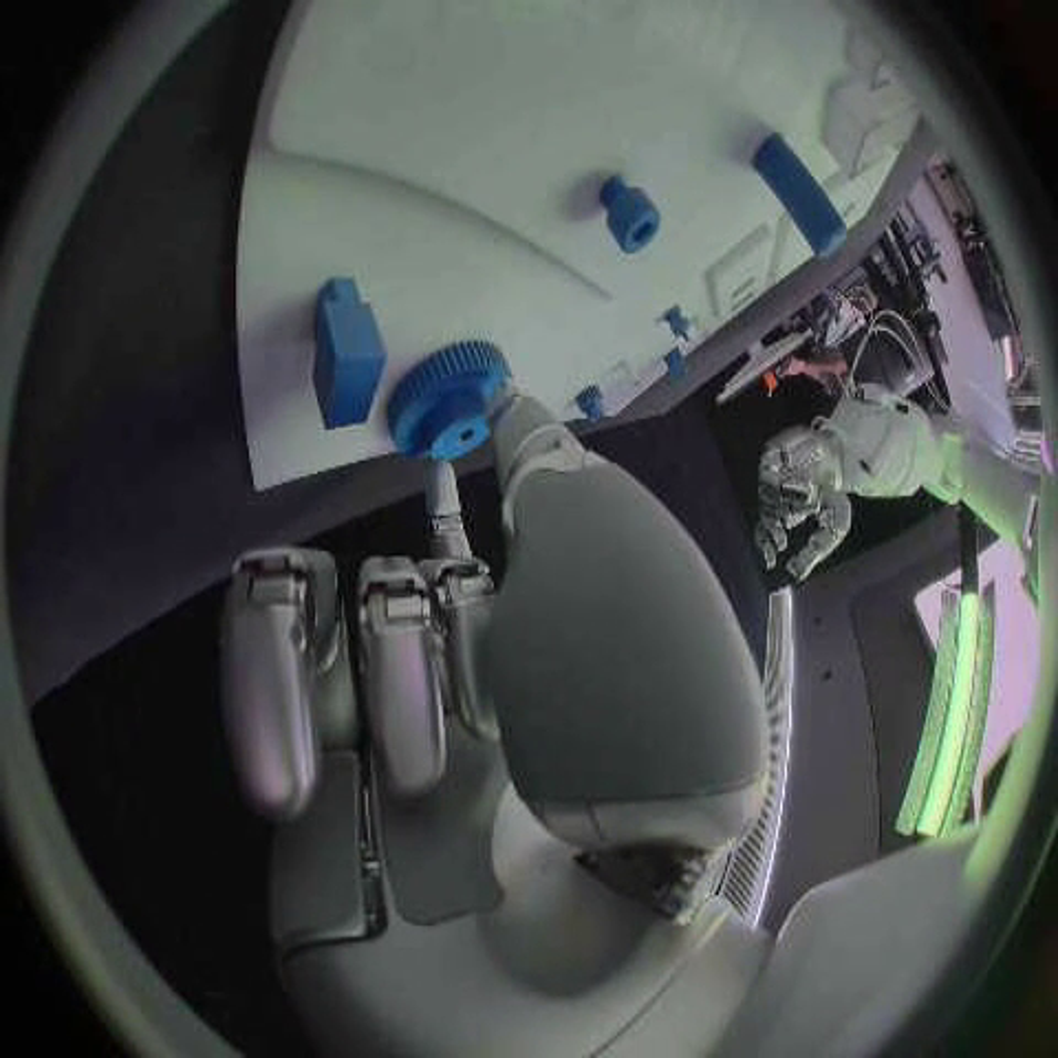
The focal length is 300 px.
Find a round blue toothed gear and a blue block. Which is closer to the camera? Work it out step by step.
Round blue toothed gear: pixel (439, 408), depth: about 10.9 cm
Blue block: pixel (351, 353), depth: about 5.3 cm
Compare the depths: 5.3 < 10.9
Closer to the camera: blue block
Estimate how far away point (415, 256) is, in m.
0.062
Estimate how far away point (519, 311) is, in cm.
10.3
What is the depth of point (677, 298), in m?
0.158
